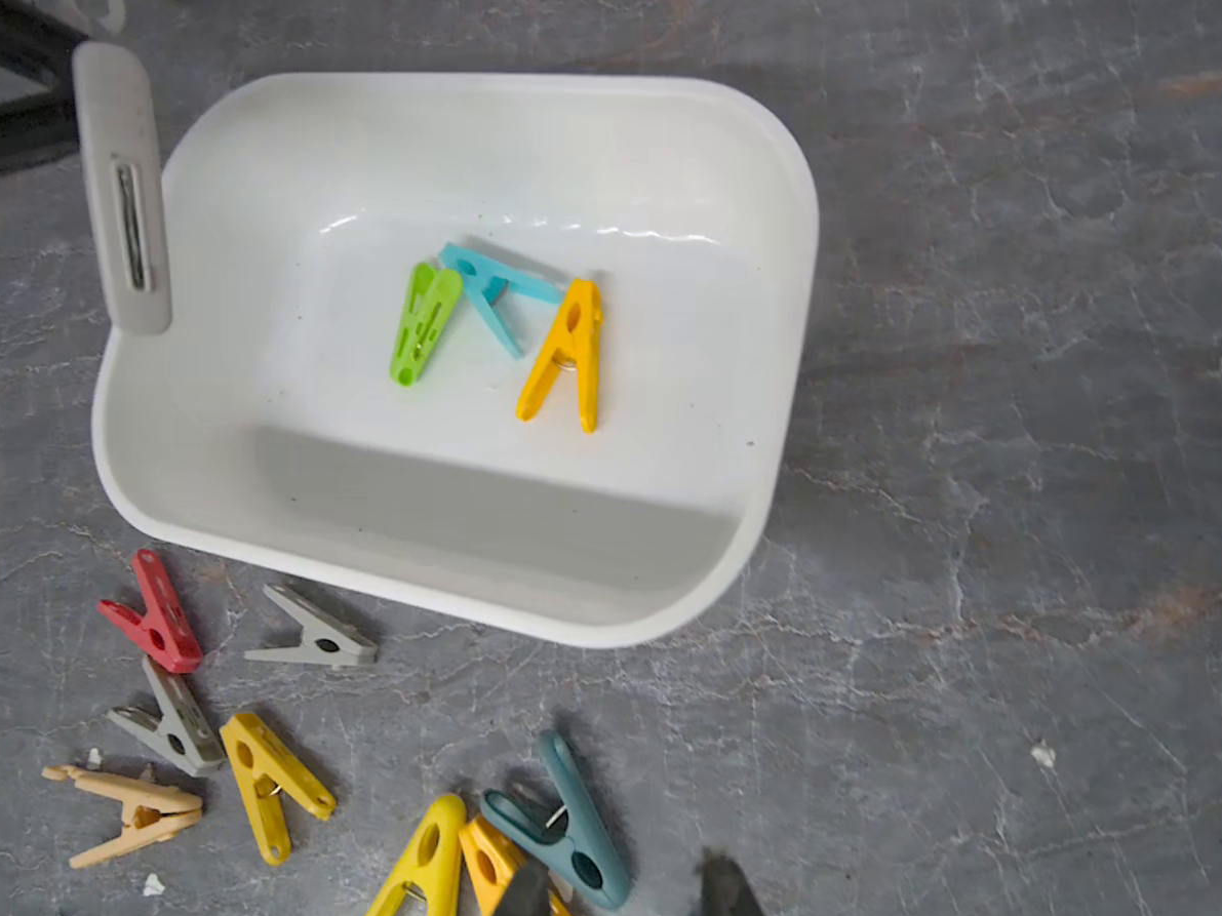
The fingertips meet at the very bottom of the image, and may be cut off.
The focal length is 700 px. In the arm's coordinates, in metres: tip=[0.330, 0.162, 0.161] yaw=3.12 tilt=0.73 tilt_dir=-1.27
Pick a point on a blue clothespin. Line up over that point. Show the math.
Blue clothespin: pixel (573, 847)
Where the gripper would land: (731, 778)
Gap right in the image ≈ -0.052 m
Gap up in the image ≈ -0.021 m
Image right, in the arm's axes = (cos(yaw), sin(yaw)) = (cos(3.12), sin(3.12)) = (-1.000, 0.022)
Image up, in the arm's axes = (-sin(yaw), cos(yaw)) = (-0.022, -1.000)
Move = gap right * image right + gap up * image up = -0.052 * (-1.000, 0.022) + (-0.021) * (-0.022, -1.000) = (0.052, 0.020) m
Goal = tip + move = (0.330, 0.162) + (0.052, 0.020) = (0.382, 0.182) m
Distance to move = sqrt(0.052^2 + 0.020^2) = 0.056 m
Lined up before the move (within 0.02 m)? 0.056 >= 0.02, so no
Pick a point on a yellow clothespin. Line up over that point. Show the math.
Yellow clothespin: pixel (265, 766)
Where the gripper would land: (731, 778)
Gap right in the image ≈ -0.179 m
Gap up in the image ≈ -0.003 m
Image right, in the arm's axes = (cos(yaw), sin(yaw)) = (cos(3.12), sin(3.12)) = (-1.000, 0.022)
Image up, in the arm's axes = (-sin(yaw), cos(yaw)) = (-0.022, -1.000)
Move = gap right * image right + gap up * image up = -0.179 * (-1.000, 0.022) + (-0.003) * (-0.022, -1.000) = (0.179, -0.001) m
Goal = tip + move = (0.330, 0.162) + (0.179, -0.001) = (0.509, 0.161) m
Distance to move = sqrt(0.179^2 + (-0.001)^2) = 0.179 m
Lined up before the move (within 0.02 m)? 0.179 >= 0.02, so no
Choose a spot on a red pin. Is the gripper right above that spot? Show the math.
Red pin: pixel (156, 629)
Where the gripper would land: (731, 778)
Gap right in the image ≈ -0.241 m
Gap up in the image ≈ 0.048 m
Image right, in the arm's axes = (cos(yaw), sin(yaw)) = (cos(3.12), sin(3.12)) = (-1.000, 0.022)
Image up, in the arm's axes = (-sin(yaw), cos(yaw)) = (-0.022, -1.000)
Move = gap right * image right + gap up * image up = -0.241 * (-1.000, 0.022) + 0.048 * (-0.022, -1.000) = (0.240, -0.053) m
Goal = tip + move = (0.330, 0.162) + (0.240, -0.053) = (0.570, 0.109) m
Distance to move = sqrt(0.240^2 + (-0.053)^2) = 0.246 m
Lined up (within 0.02 m)? 0.246 >= 0.02, so no
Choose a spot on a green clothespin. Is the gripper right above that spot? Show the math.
Green clothespin: pixel (436, 283)
Where the gripper would land: (731, 778)
Gap right in the image ≈ -0.111 m
Gap up in the image ≈ 0.176 m
Image right, in the arm's axes = (cos(yaw), sin(yaw)) = (cos(3.12), sin(3.12)) = (-1.000, 0.022)
Image up, in the arm's axes = (-sin(yaw), cos(yaw)) = (-0.022, -1.000)
Move = gap right * image right + gap up * image up = -0.111 * (-1.000, 0.022) + 0.176 * (-0.022, -1.000) = (0.107, -0.178) m
Goal = tip + move = (0.330, 0.162) + (0.107, -0.178) = (0.437, -0.016) m
Distance to move = sqrt(0.107^2 + (-0.178)^2) = 0.208 m
Lined up (within 0.02 m)? 0.208 >= 0.02, so no
